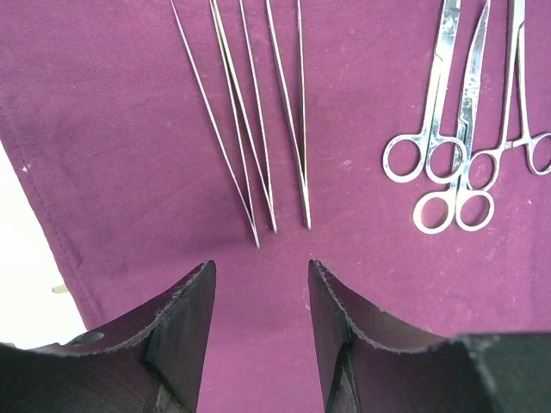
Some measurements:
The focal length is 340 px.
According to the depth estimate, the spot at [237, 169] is 18.8 cm from the camera.
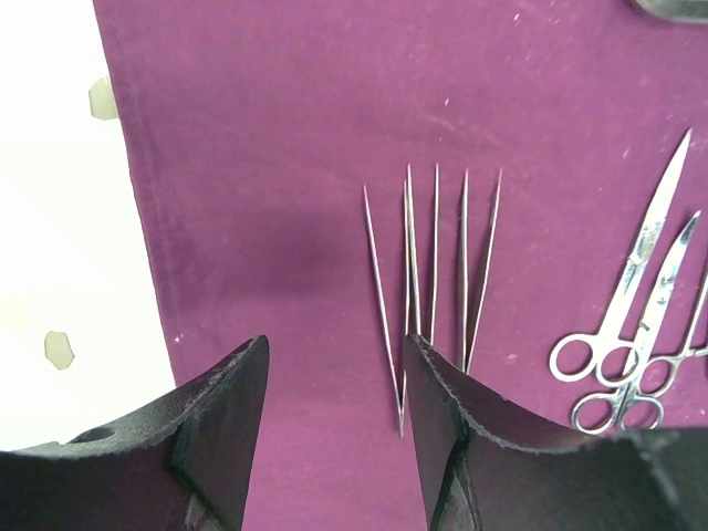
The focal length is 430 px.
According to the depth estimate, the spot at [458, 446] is 7.5 cm from the camera.
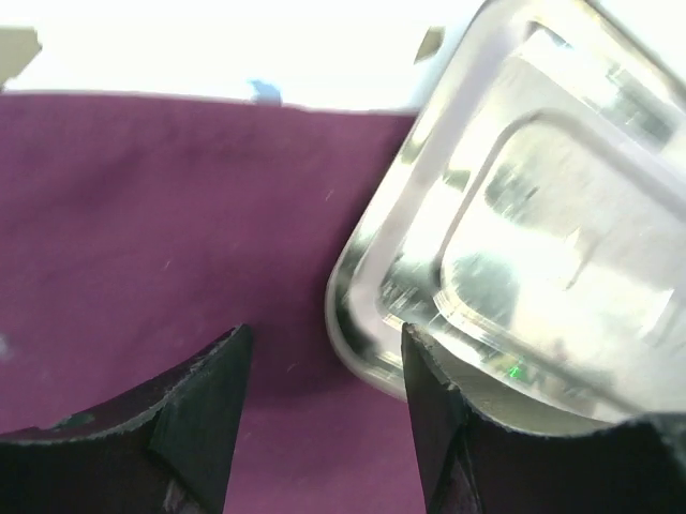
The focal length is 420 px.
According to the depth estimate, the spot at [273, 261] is 15.2 cm from the camera.
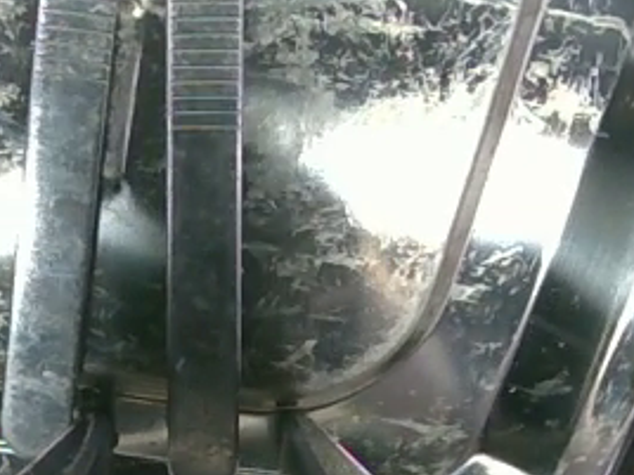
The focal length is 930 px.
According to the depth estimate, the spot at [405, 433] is 15.1 cm from the camera.
